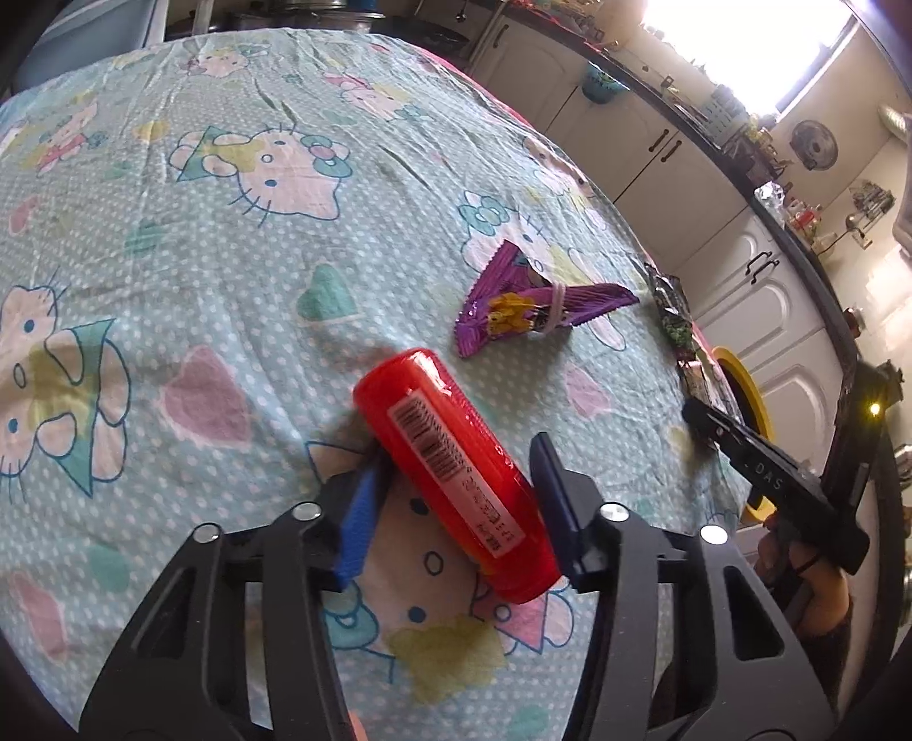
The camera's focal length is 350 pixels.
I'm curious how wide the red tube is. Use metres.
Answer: roughly 0.029 m
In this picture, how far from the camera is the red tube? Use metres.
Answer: Its depth is about 0.100 m.
